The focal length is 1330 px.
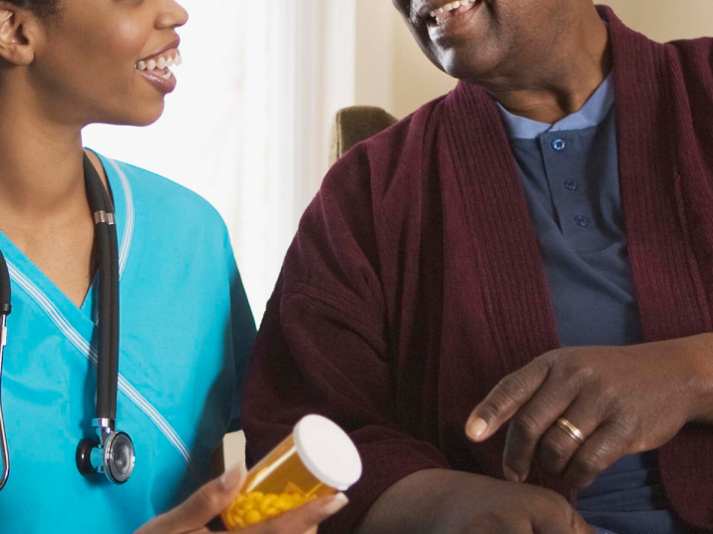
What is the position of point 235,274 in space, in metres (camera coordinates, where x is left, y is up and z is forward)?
(0.14, -0.01, 1.57)

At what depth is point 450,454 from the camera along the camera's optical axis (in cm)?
132

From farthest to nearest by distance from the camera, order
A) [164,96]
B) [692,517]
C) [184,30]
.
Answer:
[184,30]
[164,96]
[692,517]

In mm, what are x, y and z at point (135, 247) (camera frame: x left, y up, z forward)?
(240, 21, 1446)

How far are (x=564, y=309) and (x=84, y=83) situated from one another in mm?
541

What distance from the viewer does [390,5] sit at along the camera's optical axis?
3257 mm

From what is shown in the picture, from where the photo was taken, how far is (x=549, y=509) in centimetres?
106

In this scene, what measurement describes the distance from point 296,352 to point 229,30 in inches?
76.3

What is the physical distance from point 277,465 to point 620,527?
0.48m

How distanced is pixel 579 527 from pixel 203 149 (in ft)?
7.11

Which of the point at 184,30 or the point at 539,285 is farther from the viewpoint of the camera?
the point at 184,30

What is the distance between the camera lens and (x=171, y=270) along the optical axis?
57.5 inches

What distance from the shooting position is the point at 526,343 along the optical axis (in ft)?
4.26

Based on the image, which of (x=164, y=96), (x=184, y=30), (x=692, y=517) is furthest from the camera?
(x=184, y=30)

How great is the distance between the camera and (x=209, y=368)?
4.79 ft

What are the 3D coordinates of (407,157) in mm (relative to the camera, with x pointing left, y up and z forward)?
(-56, 120, 1462)

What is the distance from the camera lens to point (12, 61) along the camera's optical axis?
4.48 feet

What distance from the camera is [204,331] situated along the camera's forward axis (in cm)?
147

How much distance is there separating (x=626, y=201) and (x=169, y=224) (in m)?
0.51

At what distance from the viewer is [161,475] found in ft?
4.47

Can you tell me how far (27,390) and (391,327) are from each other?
1.22ft

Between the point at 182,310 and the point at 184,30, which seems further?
the point at 184,30
